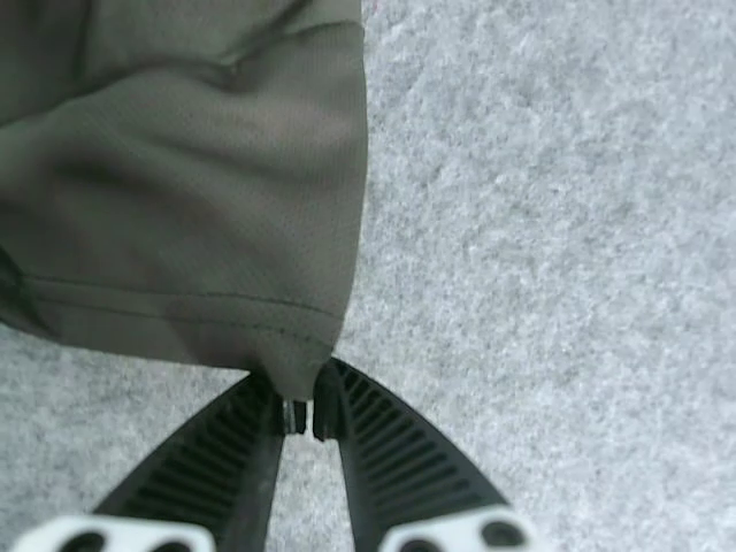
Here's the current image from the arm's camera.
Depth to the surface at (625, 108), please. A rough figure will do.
158 mm.
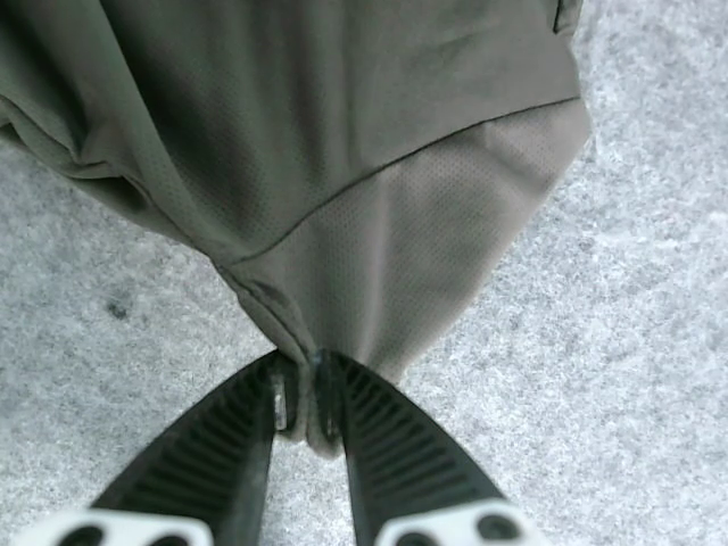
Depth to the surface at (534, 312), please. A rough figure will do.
190 mm.
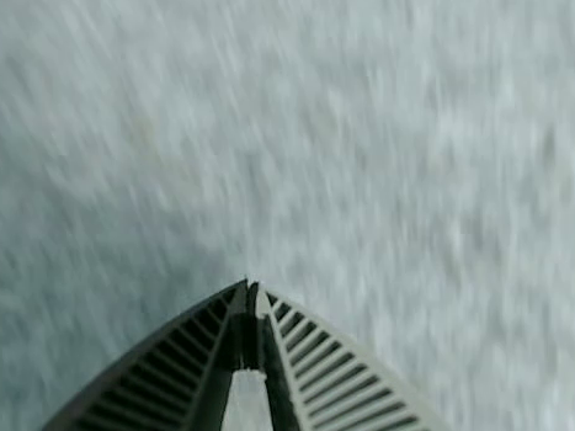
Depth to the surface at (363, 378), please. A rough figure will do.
97 mm.
